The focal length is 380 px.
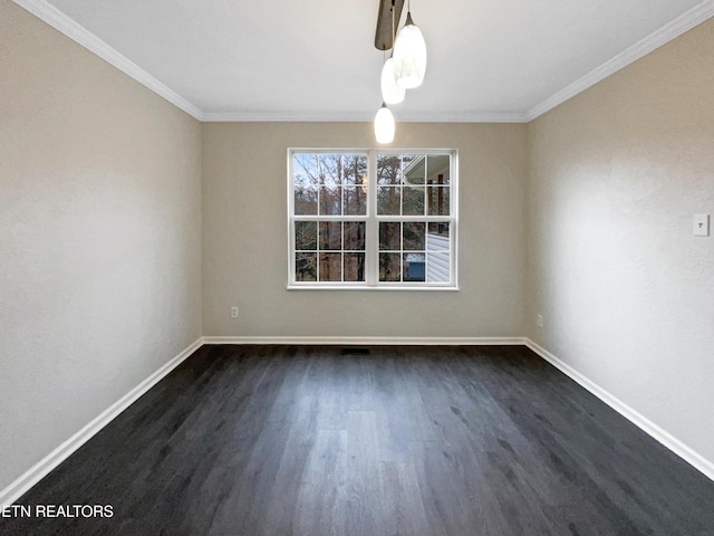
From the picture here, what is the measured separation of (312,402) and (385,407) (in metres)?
0.54

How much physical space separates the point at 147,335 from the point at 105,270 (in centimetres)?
75

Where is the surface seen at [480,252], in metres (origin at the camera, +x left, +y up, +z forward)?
(-1.33, 0.16, 4.05)

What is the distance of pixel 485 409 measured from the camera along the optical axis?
2.70 metres

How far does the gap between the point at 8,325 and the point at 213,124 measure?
280 cm

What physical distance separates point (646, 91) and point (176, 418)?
376 centimetres

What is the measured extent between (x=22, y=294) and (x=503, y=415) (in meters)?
2.91

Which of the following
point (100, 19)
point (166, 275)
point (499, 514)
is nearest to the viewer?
point (499, 514)

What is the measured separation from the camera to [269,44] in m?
2.43

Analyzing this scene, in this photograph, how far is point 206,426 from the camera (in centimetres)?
245

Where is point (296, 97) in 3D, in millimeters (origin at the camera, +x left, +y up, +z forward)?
(550, 1540, 3406)

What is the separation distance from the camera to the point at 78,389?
2.26 meters

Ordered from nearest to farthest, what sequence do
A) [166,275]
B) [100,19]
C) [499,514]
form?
[499,514] → [100,19] → [166,275]

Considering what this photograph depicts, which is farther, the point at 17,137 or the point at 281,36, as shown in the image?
the point at 281,36

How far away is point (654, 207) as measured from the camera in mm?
2375

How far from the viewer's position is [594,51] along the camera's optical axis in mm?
2549

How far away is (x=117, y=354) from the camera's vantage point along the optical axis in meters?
2.64

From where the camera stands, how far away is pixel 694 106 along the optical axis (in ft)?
6.82

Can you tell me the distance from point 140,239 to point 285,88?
5.60 ft

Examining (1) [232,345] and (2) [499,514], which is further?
(1) [232,345]

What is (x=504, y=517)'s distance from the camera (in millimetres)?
1683

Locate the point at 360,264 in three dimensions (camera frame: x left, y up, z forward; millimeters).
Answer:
(-44, 44, 4207)

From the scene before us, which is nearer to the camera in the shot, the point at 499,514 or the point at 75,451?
the point at 499,514
